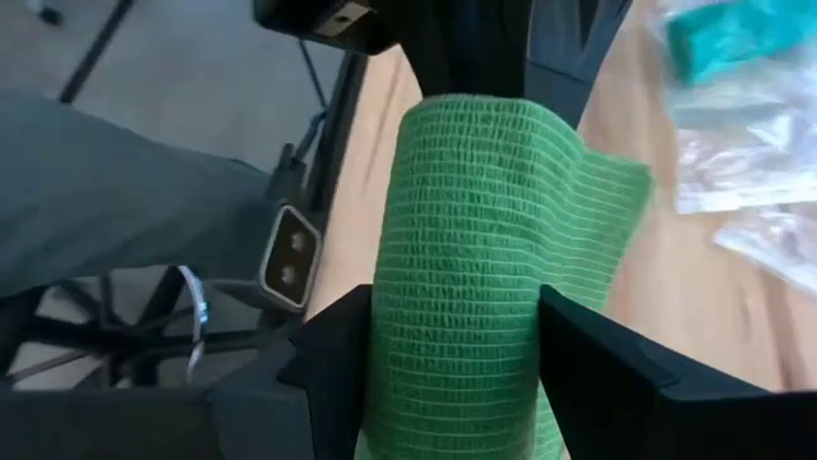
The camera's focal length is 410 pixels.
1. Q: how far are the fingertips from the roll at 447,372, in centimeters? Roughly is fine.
around 3 cm
